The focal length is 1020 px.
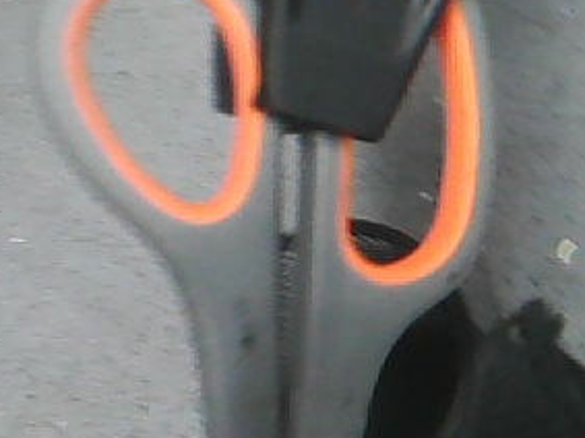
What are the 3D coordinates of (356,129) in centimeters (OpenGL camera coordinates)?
(1.0, 1.3, -15.3)

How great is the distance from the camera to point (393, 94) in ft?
0.506

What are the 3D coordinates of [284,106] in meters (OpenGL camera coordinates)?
(-0.001, 0.016, -0.149)

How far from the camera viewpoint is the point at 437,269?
0.167 m

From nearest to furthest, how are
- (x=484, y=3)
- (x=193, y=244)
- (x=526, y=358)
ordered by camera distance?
(x=526, y=358)
(x=193, y=244)
(x=484, y=3)

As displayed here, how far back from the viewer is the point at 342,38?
15.1 centimetres

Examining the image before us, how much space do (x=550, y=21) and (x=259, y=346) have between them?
1.072 feet

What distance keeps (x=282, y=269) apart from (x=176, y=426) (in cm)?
30.0

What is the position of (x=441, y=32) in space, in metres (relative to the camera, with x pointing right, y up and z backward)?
(0.024, 0.030, -0.165)

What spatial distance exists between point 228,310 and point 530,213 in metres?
0.286

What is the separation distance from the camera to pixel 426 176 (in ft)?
1.462

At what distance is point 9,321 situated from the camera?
50.7 cm

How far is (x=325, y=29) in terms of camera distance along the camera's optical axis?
0.492ft

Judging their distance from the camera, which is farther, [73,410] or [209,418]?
[73,410]

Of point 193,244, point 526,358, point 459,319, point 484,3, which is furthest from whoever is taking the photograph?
point 484,3

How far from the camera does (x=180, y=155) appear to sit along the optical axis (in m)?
0.505

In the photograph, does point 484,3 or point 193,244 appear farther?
point 484,3

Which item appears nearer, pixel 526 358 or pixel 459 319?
pixel 526 358

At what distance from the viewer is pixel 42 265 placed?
51.3 cm

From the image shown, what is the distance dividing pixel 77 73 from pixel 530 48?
1.092ft

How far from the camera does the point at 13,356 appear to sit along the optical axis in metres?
0.497

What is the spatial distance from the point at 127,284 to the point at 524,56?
209 mm
